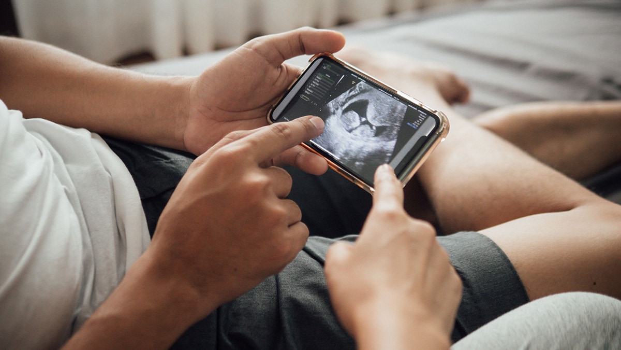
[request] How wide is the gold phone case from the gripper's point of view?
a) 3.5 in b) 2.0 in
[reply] a
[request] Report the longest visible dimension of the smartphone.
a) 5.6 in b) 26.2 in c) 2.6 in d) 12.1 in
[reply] a
